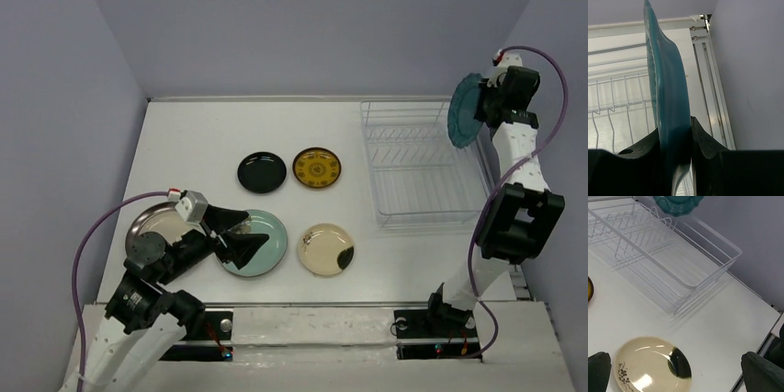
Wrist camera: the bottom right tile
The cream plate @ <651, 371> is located 33 cm from the end effector's fingertips.
